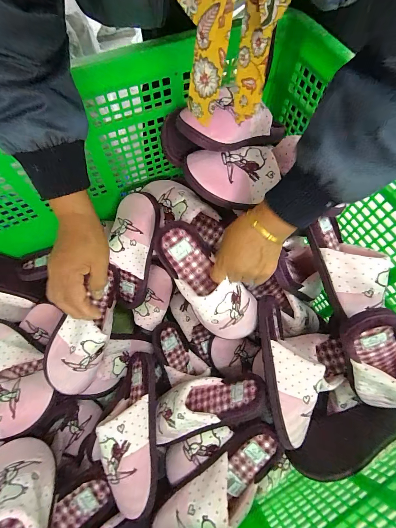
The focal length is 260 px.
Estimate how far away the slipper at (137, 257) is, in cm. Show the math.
Edge pixels: (141, 192), (121, 304)
Actual size across the view ≈ 22.5 cm
Apparent size = sqrt((141 - 121)^2 + (304 - 192)^2) = 114 px
Distance from the camera = focal length * actual size / apparent size = 260 * 22.5 / 114 = 51.3 cm
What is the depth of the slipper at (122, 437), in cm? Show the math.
Edge pixels: (135, 353), (134, 521)
Actual size across the view ≈ 29.5 cm
Apparent size = sqrt((135 - 134)^2 + (521 - 353)^2) = 168 px
Distance from the camera = focal length * actual size / apparent size = 260 * 29.5 / 168 = 45.7 cm
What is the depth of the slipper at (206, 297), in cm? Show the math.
Edge pixels: (159, 230), (249, 335)
Actual size across the view ≈ 22.8 cm
Apparent size = sqrt((249 - 159)^2 + (335 - 230)^2) = 138 px
Distance from the camera = focal length * actual size / apparent size = 260 * 22.8 / 138 = 43.0 cm
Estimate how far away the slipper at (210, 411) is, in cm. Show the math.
Edge pixels: (156, 419), (263, 388)
Actual size across the view ≈ 19.4 cm
Apparent size = sqrt((263 - 156)^2 + (419 - 388)^2) = 111 px
Distance from the camera = focal length * actual size / apparent size = 260 * 19.4 / 111 = 45.4 cm
